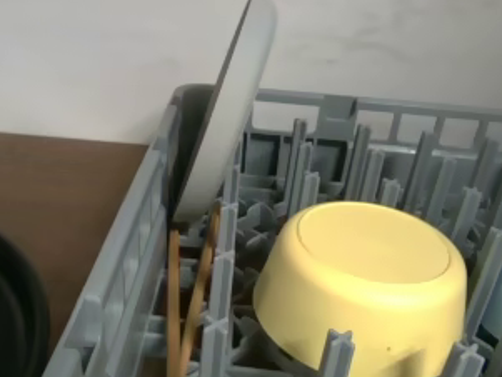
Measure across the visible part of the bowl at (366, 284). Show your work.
True size ≈ 10.3 cm
Edges: (268, 258), (462, 328)
Size in pixels = √((462 − 268)² + (328 − 258)²) = 206 px
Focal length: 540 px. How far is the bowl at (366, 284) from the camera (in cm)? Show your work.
Distance = focal length × true size / size in pixels = 540 × 10.3 / 206 = 27.0 cm
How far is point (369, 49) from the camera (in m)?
0.574
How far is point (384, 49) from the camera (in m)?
0.573
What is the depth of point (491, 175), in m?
0.481
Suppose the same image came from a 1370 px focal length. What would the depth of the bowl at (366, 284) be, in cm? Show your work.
Distance = focal length × true size / size in pixels = 1370 × 10.3 / 206 = 68.5 cm
